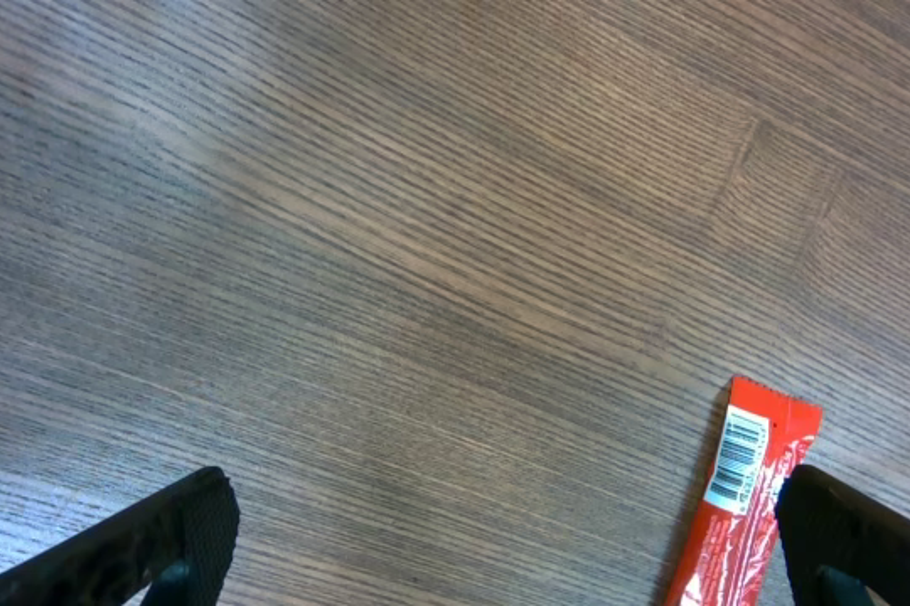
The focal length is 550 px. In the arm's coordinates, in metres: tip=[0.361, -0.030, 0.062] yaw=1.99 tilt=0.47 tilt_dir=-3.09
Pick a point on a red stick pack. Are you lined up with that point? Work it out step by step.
Red stick pack: pixel (772, 423)
Going straight down, the gripper lands at: (465, 408)
Offset right in the image ≈ 0.102 m
Offset up in the image ≈ -0.008 m
Image right, in the arm's axes = (cos(yaw), sin(yaw)) = (cos(1.99), sin(1.99)) = (-0.407, 0.913)
Image up, in the arm's axes = (-sin(yaw), cos(yaw)) = (-0.913, -0.407)
Move = offset right × image right + offset up × image up = 0.102 × (-0.407, 0.913) + (-0.008) × (-0.913, -0.407) = (-0.034, 0.096) m
Target = tip + move = (0.361, -0.030) + (-0.034, 0.096) = (0.327, 0.066) m
Distance to move = √((-0.034)² + 0.096²) = 0.102 m
Lined up (within 0.02 m)? 0.102 ≥ 0.02, so no
